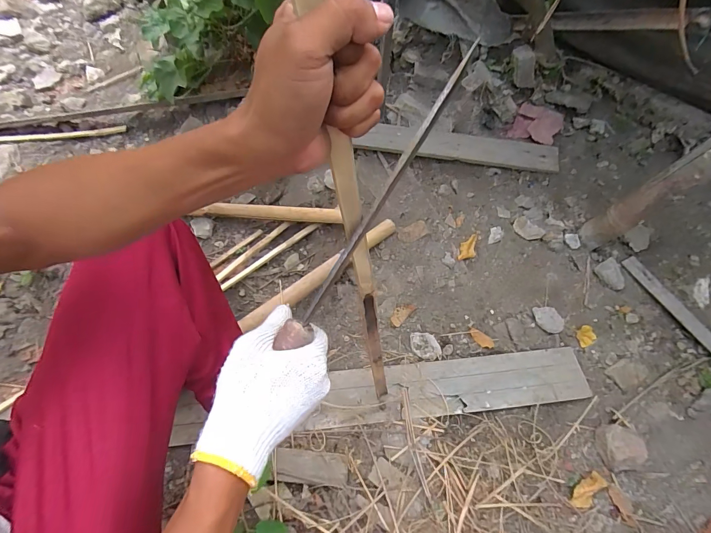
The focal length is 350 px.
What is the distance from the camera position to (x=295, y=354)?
0.312 m

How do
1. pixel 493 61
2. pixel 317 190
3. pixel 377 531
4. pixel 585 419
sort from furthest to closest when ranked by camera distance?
pixel 493 61, pixel 317 190, pixel 585 419, pixel 377 531

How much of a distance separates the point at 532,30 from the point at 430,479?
120.2 cm

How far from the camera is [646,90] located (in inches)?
38.99

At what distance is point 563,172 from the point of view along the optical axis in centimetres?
96.7

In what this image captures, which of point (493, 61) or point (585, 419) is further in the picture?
point (493, 61)

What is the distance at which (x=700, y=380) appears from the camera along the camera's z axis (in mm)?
741

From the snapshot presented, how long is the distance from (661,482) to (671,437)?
93mm

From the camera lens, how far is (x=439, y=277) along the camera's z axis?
2.832 feet

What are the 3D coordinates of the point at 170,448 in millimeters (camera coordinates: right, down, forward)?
(-342, 337, 654)

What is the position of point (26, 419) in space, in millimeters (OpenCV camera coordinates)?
(-372, 172, 400)

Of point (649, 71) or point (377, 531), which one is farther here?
point (649, 71)

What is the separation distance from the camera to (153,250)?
0.447 meters

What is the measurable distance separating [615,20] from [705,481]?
3.236 feet

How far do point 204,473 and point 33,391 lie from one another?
30.5 cm

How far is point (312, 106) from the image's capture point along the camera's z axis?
0.204m

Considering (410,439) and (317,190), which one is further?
(317,190)

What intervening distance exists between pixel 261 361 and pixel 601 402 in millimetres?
760

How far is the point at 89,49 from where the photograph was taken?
1.296m

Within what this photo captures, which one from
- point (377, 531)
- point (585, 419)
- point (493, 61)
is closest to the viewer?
point (377, 531)

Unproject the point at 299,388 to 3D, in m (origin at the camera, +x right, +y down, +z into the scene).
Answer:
(-0.047, 0.104, 0.300)

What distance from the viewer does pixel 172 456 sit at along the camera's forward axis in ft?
2.147

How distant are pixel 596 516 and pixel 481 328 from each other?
383mm
